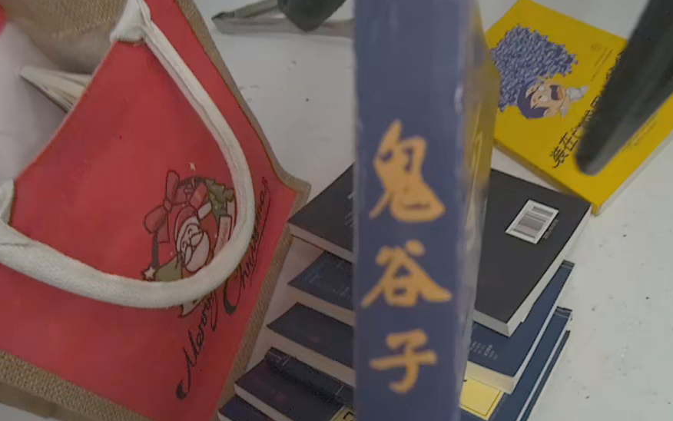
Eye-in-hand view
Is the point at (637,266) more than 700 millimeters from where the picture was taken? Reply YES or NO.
NO
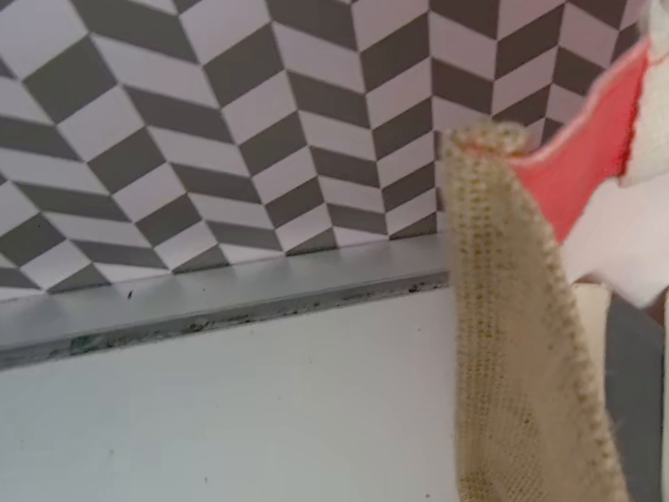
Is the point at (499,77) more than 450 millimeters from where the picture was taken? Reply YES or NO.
NO
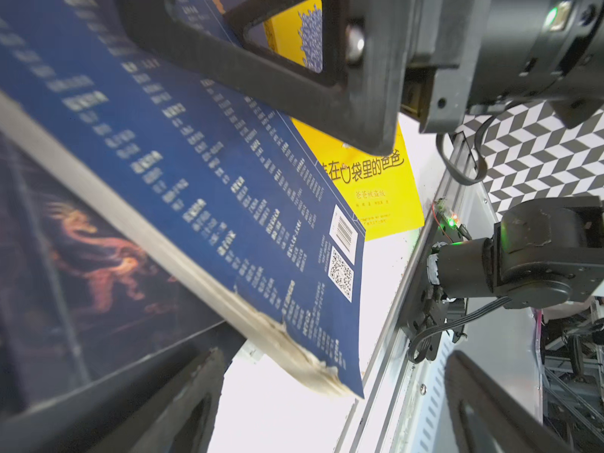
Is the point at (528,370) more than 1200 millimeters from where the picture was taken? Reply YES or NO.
NO
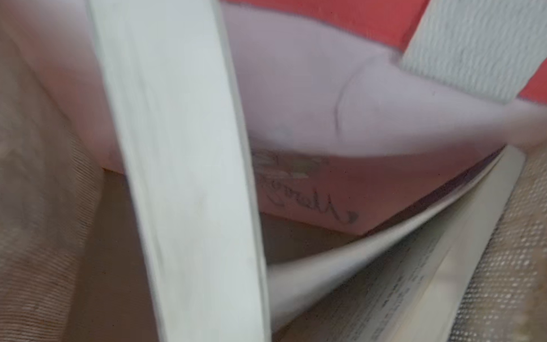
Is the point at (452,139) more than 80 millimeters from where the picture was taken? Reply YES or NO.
YES
